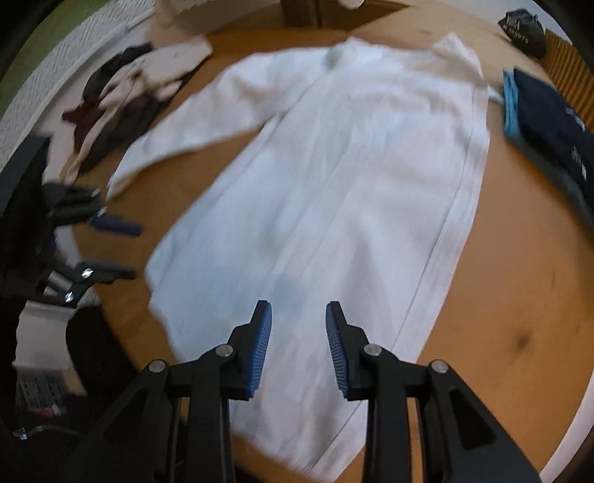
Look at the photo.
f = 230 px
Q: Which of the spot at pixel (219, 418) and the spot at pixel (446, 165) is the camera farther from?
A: The spot at pixel (446, 165)
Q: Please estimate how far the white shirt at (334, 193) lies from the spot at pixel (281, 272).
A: 74 mm
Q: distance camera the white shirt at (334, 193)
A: 177 mm
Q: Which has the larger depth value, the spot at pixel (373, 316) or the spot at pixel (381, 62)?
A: The spot at pixel (381, 62)
